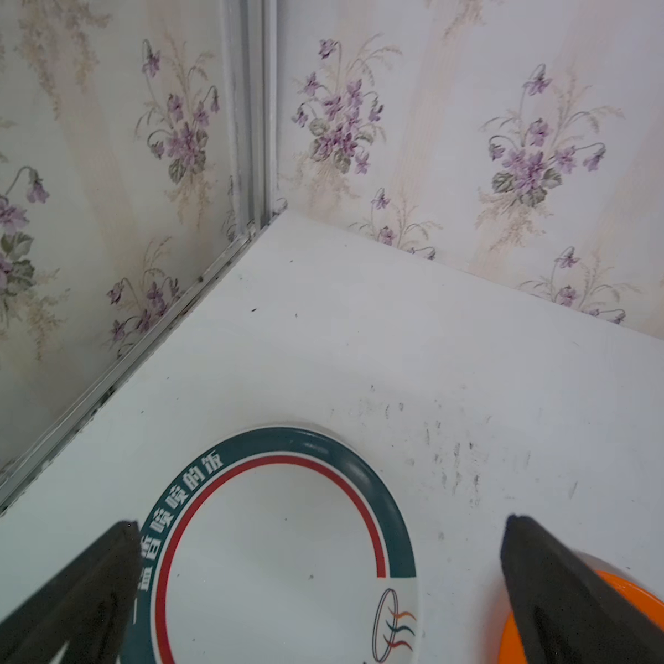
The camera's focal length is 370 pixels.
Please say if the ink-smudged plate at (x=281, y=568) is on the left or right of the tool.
left
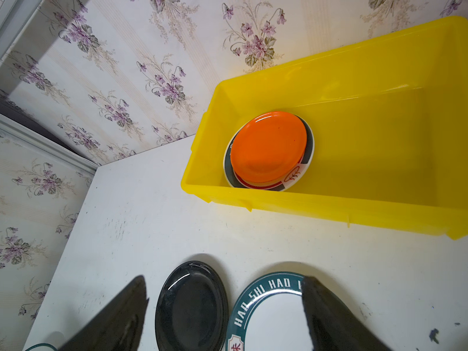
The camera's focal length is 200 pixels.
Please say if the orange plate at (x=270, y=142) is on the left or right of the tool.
right
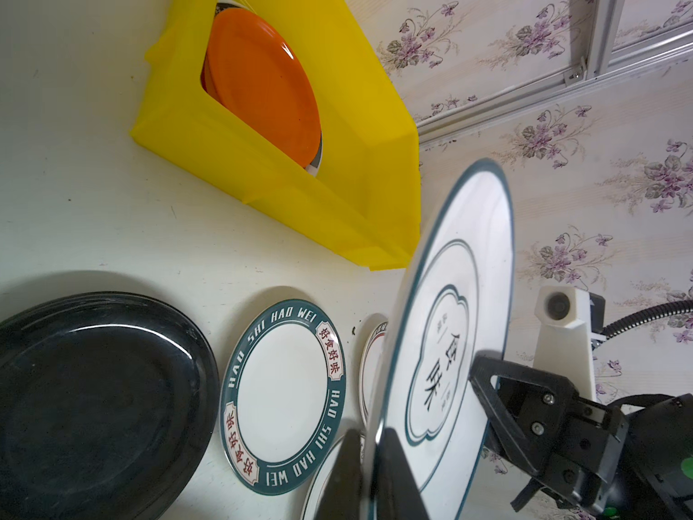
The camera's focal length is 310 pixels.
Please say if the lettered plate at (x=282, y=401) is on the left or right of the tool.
left
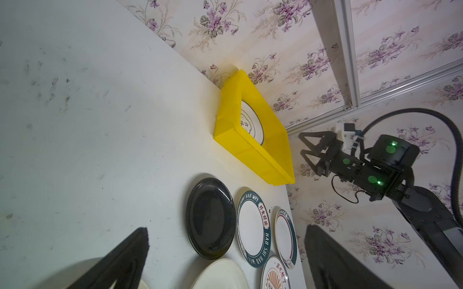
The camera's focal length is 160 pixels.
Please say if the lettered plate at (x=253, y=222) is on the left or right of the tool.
right
